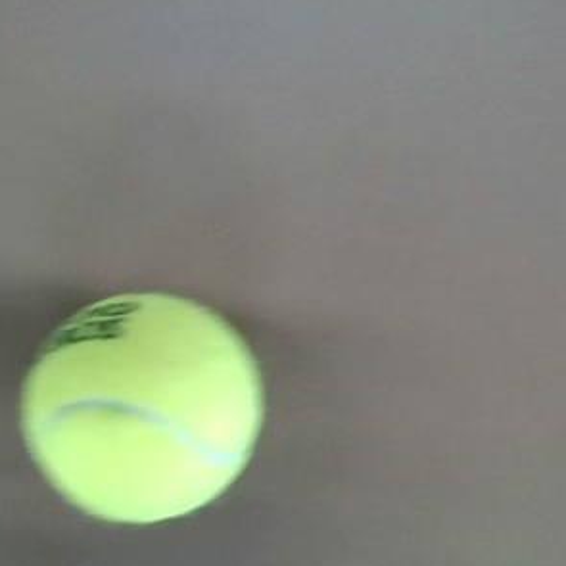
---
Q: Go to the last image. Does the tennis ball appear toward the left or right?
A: left
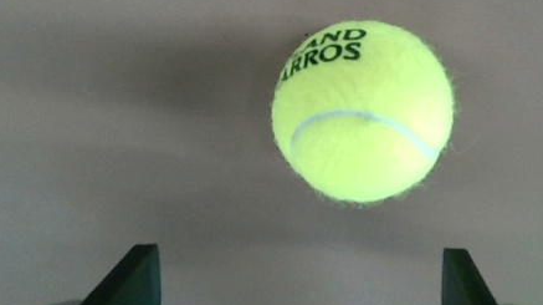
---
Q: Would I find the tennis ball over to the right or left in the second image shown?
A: right
